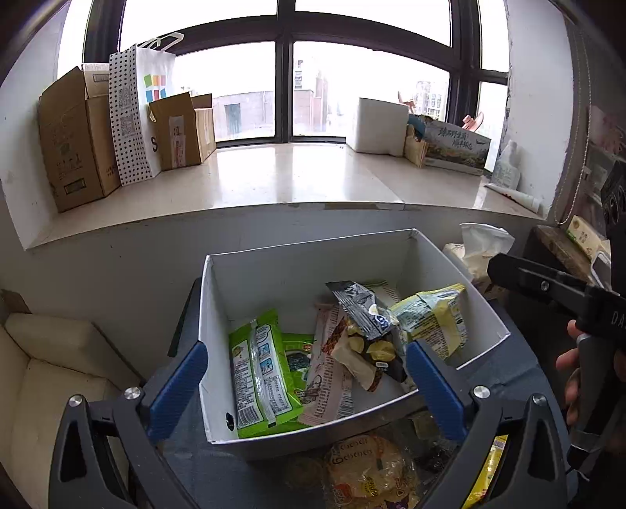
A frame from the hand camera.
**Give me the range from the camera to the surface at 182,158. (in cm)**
53.9 centimeters

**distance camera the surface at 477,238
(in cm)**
33.0 centimeters

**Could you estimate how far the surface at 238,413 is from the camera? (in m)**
0.217 meters

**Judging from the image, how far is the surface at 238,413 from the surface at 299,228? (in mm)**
280 millimeters

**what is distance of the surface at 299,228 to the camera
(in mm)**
378 millimeters

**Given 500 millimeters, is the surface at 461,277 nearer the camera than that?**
yep

